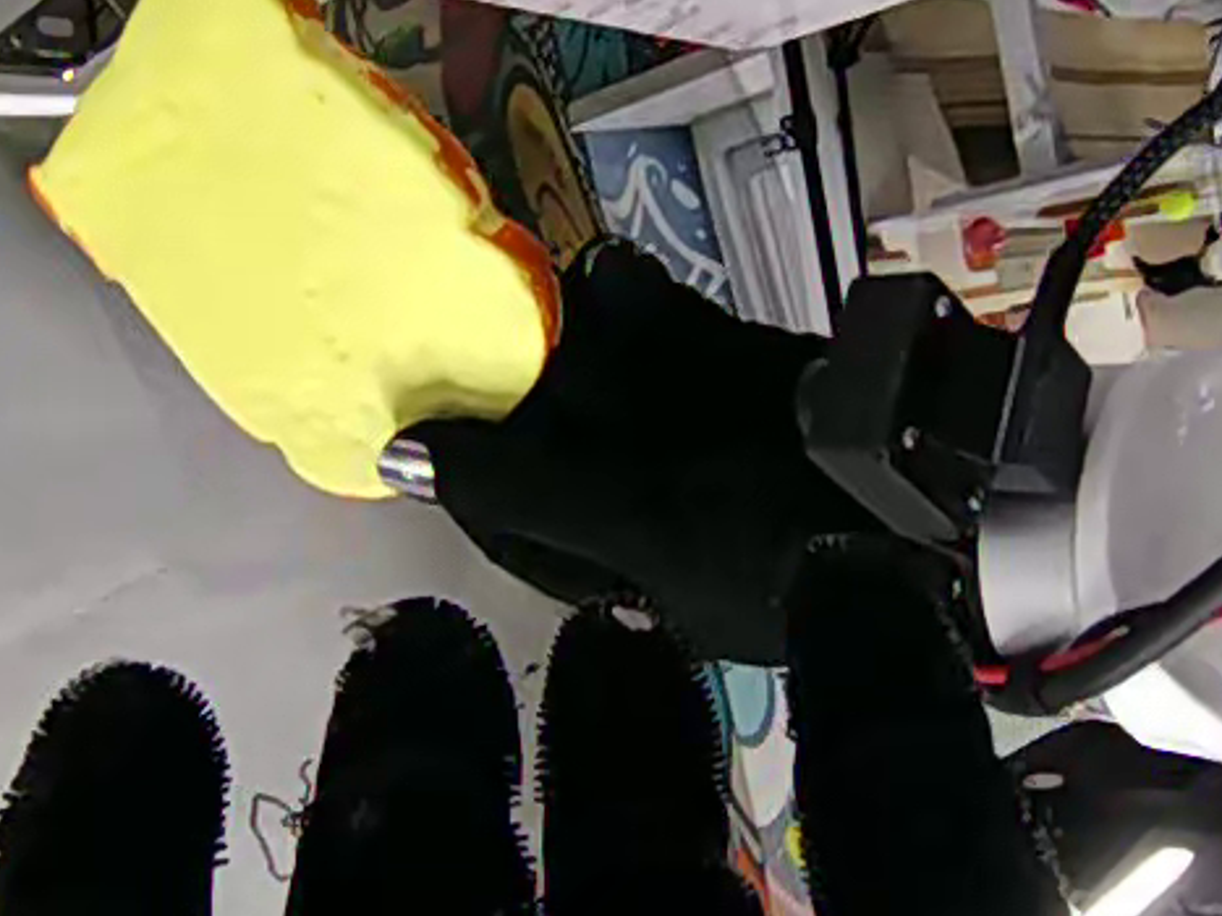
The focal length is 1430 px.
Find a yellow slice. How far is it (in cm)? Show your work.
Position in the image: (262, 189)
Edges: (119, 49), (479, 418)
Apparent span = √((479 − 119)² + (418 − 49)²) = 516 px
Physical span ≈ 12.0 cm
Depth = focal length × physical span / apparent span = 1430 × 12.0 / 516 = 33.3 cm
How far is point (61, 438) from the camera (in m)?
0.93
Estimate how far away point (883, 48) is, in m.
3.00
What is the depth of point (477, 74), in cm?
132.9
